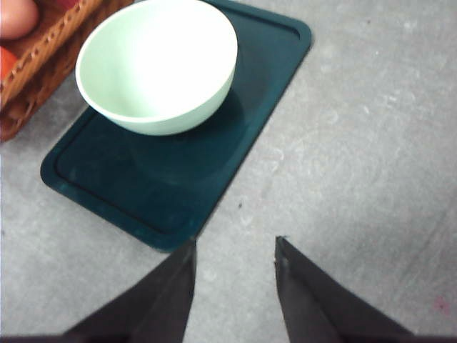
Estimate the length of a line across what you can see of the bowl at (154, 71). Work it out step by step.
Physical span ~ 13.1 cm
Edges: (76, 67), (234, 67)
Span in pixels = 234 - 76 = 158 px
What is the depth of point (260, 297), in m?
0.237
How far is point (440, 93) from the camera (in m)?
0.294
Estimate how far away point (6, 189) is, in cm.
29.5
